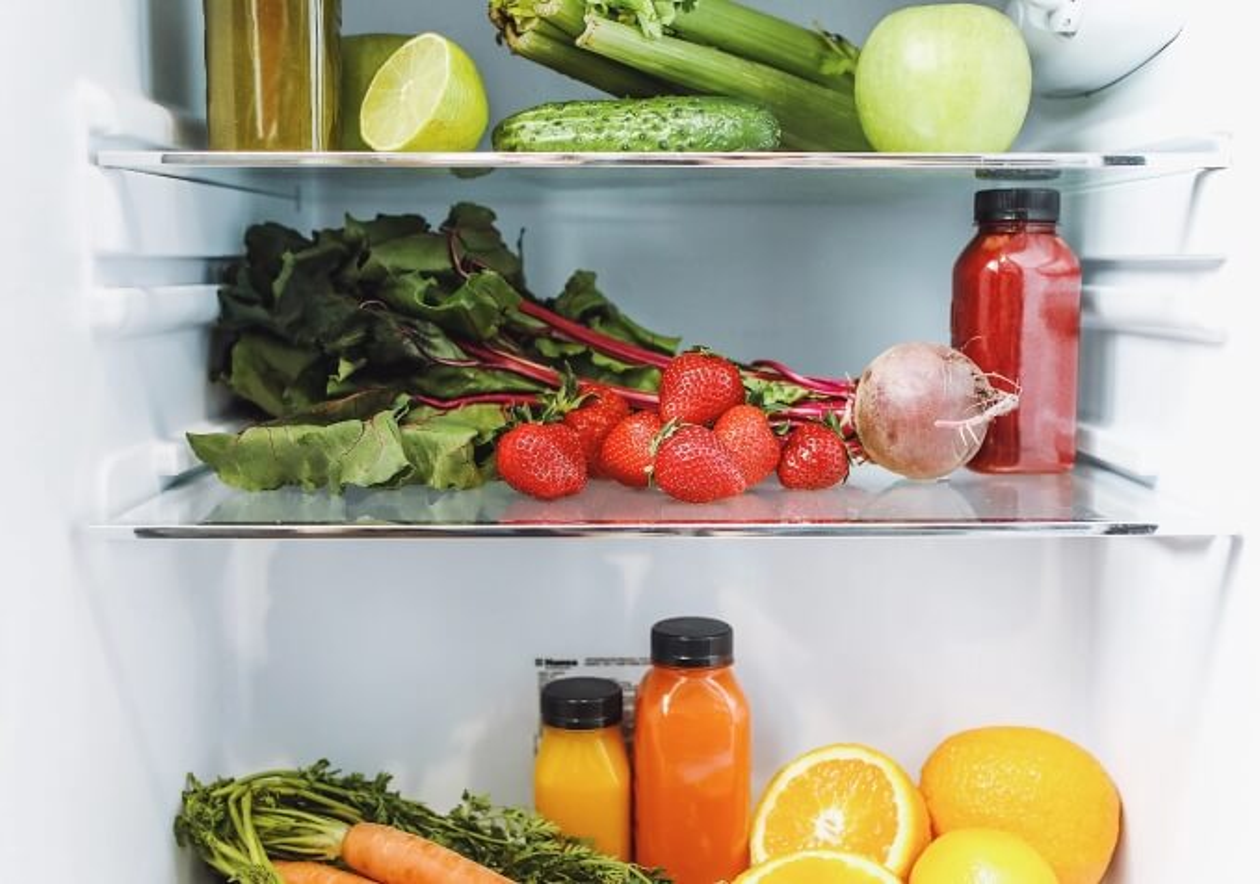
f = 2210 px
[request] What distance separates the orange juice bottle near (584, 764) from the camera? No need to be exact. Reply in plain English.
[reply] The estimated depth of the orange juice bottle near (584, 764) from the camera is 105 cm.
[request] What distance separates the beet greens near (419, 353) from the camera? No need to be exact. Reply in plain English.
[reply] The estimated depth of the beet greens near (419, 353) from the camera is 104 cm.
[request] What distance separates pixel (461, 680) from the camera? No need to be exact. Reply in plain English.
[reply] The estimated depth of pixel (461, 680) from the camera is 113 cm.
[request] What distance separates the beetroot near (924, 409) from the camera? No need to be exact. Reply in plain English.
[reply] The estimated depth of the beetroot near (924, 409) from the camera is 97 cm.
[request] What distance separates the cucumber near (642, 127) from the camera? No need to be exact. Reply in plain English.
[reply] The estimated depth of the cucumber near (642, 127) from the camera is 98 cm.
